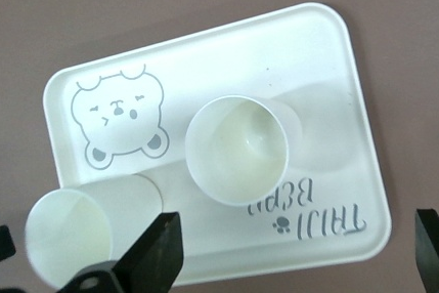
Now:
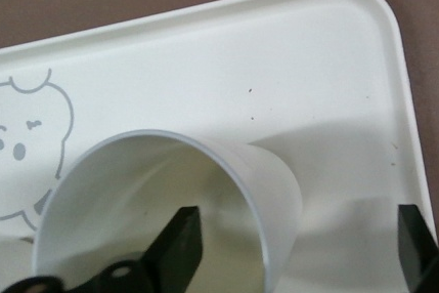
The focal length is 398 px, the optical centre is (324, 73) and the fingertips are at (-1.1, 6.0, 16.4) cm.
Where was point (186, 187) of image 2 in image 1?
[238, 125]
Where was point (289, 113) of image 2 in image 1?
[290, 80]
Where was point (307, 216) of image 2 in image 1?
[305, 135]
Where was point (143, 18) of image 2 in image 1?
[198, 33]
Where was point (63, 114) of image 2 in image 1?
[157, 89]
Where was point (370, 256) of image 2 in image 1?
[340, 154]
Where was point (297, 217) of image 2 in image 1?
[300, 136]
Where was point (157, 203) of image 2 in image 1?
[226, 132]
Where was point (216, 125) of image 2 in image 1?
[250, 89]
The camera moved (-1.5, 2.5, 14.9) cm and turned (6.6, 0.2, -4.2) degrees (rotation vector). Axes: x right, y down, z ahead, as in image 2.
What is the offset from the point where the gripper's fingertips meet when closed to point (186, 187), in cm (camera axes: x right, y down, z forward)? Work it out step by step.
In image 1: (238, 125)
Lens distortion: small
Corrected for the turn = (238, 125) rotated by (-6.6, -0.2, 4.2) degrees = (229, 166)
Shift in x = 229 − 186 = 43 px
Pixels from centre = 229 − 324 = -95 px
Depth = (focal length × move right − pixels from centre × move ahead) ÷ shift = (398 × (-1.5) − (-95) × 14.9) ÷ 43 = (-597 − (-1415.5)) ÷ 43 = 818.5 ÷ 43 = 19.0 cm
Right of the camera = (x − centre x) × depth ÷ focal length = (186 − 324) × 19.0 ÷ 398 = -6.6 cm
Down from the camera = (y − centre y) × depth ÷ focal length = (187 − 73) × 19.0 ÷ 398 = 5.4 cm
Offset = (right, down, depth) − fingertips = (-6.6, 5.4, 19.0) − (-1.1, 6.0, 16.4) = (-5.5, -0.6, 2.6) cm
Between the fingers? no
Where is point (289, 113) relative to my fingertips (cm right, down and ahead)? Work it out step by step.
In image 1: (290, 80)
Lens distortion: small, but the parallax is too slight for a reliable depth
Depth by eye ≈ 19.7 cm
Right of the camera = (x − centre x) × depth ÷ focal length = (289 − 324) × 19.7 ÷ 398 = -1.7 cm
Down from the camera = (y − centre y) × depth ÷ focal length = (113 − 73) × 19.7 ÷ 398 = 2.0 cm
Offset = (right, down, depth) − fingertips = (-1.7, 2.0, 19.7) − (-1.1, 6.0, 16.4) = (-0.6, -4.0, 3.3) cm
Between the fingers? no
